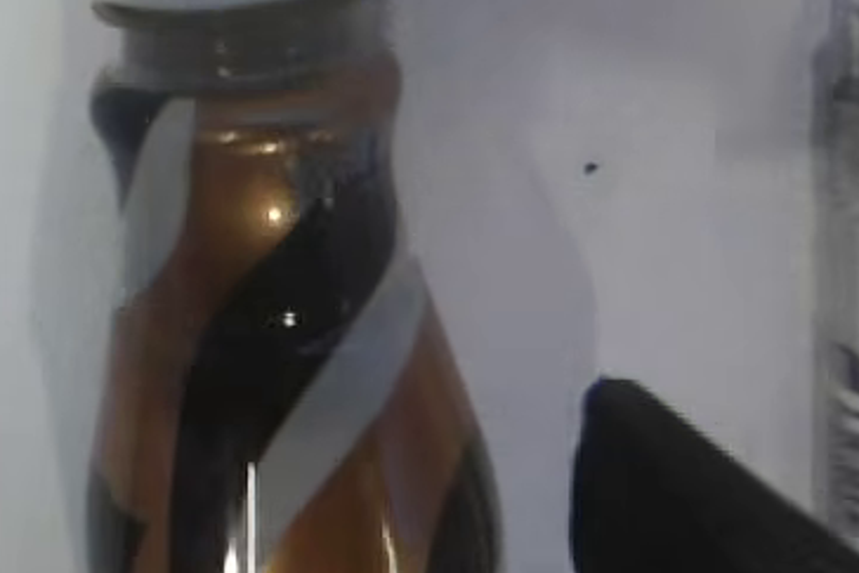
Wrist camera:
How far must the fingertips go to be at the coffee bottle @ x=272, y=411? Around 1.0 centimetres to the coffee bottle @ x=272, y=411.
